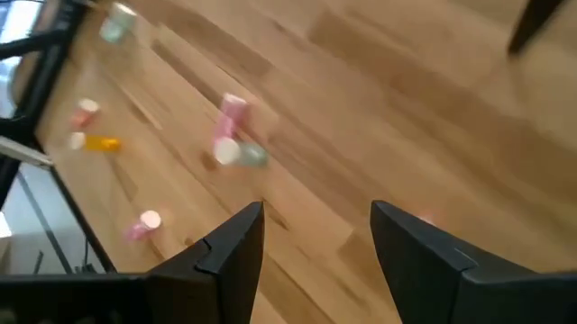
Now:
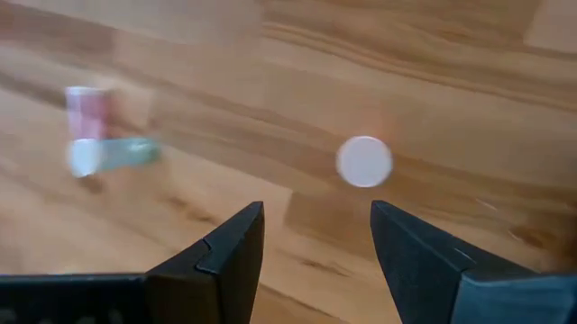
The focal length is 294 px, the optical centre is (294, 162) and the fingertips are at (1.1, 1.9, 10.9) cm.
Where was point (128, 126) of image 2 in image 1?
[252, 134]
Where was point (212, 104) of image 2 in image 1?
[319, 144]
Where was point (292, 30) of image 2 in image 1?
[399, 117]
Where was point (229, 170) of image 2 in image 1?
[312, 195]
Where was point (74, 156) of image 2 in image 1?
[217, 147]
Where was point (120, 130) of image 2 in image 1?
[245, 134]
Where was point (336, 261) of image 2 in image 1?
[367, 297]
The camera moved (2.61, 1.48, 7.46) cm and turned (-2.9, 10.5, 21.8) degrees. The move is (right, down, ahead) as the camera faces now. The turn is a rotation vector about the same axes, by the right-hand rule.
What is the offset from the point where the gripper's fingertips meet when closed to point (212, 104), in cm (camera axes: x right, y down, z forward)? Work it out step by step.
In image 1: (319, 144)
Lens distortion: small
Without the rotation = (319, 144) rotated by (2.9, -10.5, -21.8) degrees = (255, 131)
Parallax in x = 255 - 212 = 43 px
Pixels from centre = 255 - 294 = -39 px
Depth = (focal length * move right - pixels from centre * move ahead) / parallax = (294 * 2.61 - (-39) * 7.46) / 43 = (767.34 - (-290.94)) / 43 = 1058.28 / 43 = 24.6 cm
Right of the camera = (x - centre x) * depth / focal length = (212 - 294) * 24.6 / 294 = -6.9 cm
Down from the camera = (y - centre y) * depth / focal length = (104 - 162) * 24.6 / 294 = -4.9 cm
From the fingertips = (right, down, depth) - fingertips = (-6.9, -4.9, 24.6) - (1.1, 1.9, 10.9) = (-8.0, -6.8, 13.7) cm
Would the fingertips close on that exact spot? no
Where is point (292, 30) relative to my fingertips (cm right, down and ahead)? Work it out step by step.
In image 1: (399, 117)
Lens distortion: small
Without the rotation = (399, 117) rotated by (2.9, -10.5, -21.8) degrees = (318, 79)
Parallax in y = 79 - 30 = 49 px
Pixels from centre = 79 - 162 = -83 px
Depth = (focal length * move down - pixels from centre * move ahead) / parallax = (294 * 1.48 - (-83) * 7.46) / 49 = (435.12 - (-619.18)) / 49 = 1054.3 / 49 = 21.5 cm
Right of the camera = (x - centre x) * depth / focal length = (292 - 294) * 21.5 / 294 = -0.1 cm
Down from the camera = (y - centre y) * depth / focal length = (30 - 162) * 21.5 / 294 = -9.7 cm
From the fingertips = (right, down, depth) - fingertips = (-0.1, -9.7, 21.5) - (1.1, 1.9, 10.9) = (-1.2, -11.6, 10.6) cm
Would the fingertips close on that exact spot? no
